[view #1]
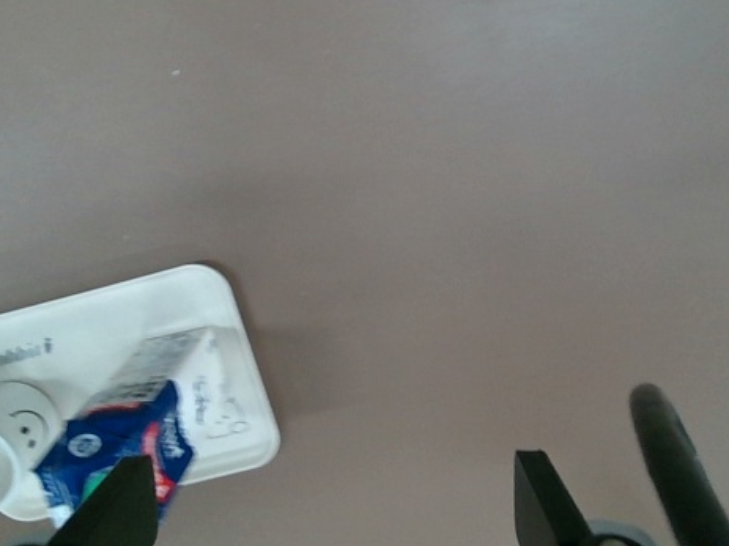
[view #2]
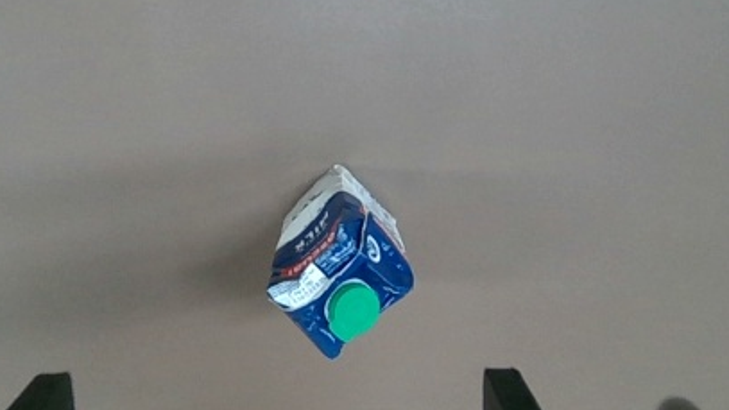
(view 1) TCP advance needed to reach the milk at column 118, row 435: 250 mm
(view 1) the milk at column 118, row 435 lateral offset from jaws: 166 mm left
